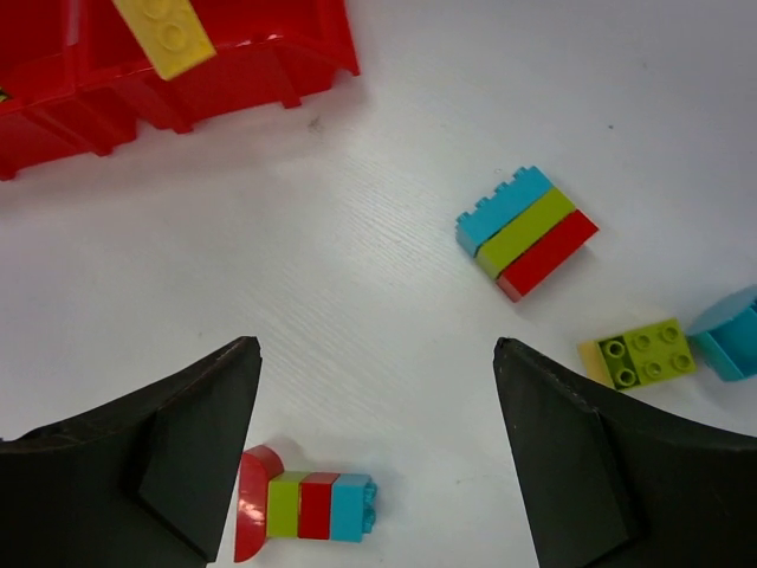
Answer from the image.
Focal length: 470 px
Were the yellow brick at (167, 26) swapped with the lime green brick at (516, 237), would the yellow brick at (167, 26) move toward the right side of the frame?

yes

Which side of the yellow brick at (167, 26) would I tap, left or right as seen in the image, to move it farther from the small teal brick at (516, 195)?

right

Scanning this image left to right, as in English, would you reach the small teal brick at (516, 195) after or before the centre?

after

Which way should the lime green brick at (516, 237) slide to get farther from the centre of the photo, left or right?

right

